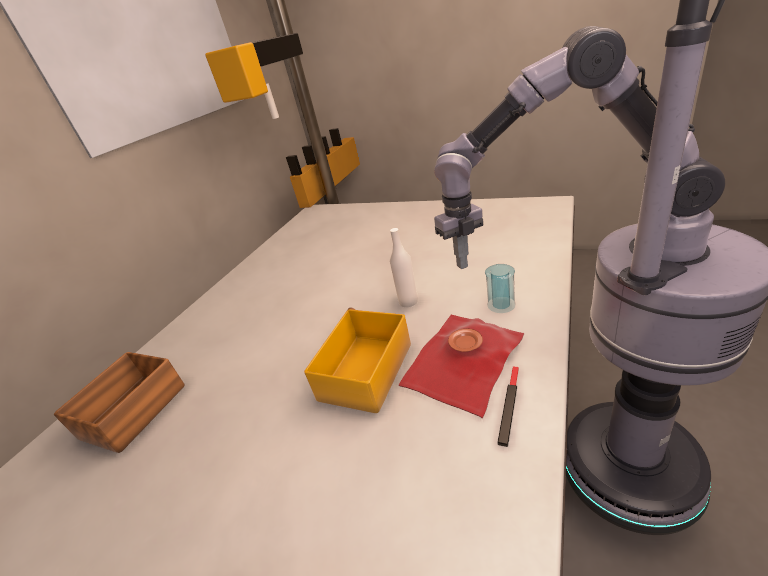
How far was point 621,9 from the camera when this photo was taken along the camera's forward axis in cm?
205.3

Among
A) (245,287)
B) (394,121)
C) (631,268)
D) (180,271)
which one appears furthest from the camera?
(394,121)

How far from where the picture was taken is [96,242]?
1.763 m

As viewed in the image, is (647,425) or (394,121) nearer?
(647,425)

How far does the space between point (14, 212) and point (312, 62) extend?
199.2cm

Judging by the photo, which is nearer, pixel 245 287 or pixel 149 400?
pixel 149 400

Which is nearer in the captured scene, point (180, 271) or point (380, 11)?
point (180, 271)

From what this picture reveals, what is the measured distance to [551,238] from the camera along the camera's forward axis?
163.9cm

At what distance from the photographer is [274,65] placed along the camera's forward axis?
107.88 inches

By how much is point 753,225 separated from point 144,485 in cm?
359.5

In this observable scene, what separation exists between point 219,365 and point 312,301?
0.410 m

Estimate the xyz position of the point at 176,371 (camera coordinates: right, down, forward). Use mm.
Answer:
(-714, 287, 1400)

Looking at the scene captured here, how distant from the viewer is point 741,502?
1398 mm

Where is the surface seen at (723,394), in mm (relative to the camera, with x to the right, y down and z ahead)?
(1451, 455, 1741)

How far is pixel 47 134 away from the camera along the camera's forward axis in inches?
62.11

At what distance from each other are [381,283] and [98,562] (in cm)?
113.0

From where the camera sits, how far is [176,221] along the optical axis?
2118 mm

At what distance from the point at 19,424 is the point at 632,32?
3.271 m

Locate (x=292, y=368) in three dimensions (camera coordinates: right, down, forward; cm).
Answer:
(-29.1, 25.6, 129.7)

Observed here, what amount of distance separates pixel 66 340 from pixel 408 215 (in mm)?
1605

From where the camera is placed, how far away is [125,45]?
1.816 meters

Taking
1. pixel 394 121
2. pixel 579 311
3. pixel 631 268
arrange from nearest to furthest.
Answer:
pixel 631 268, pixel 579 311, pixel 394 121

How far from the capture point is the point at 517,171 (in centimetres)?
269.8
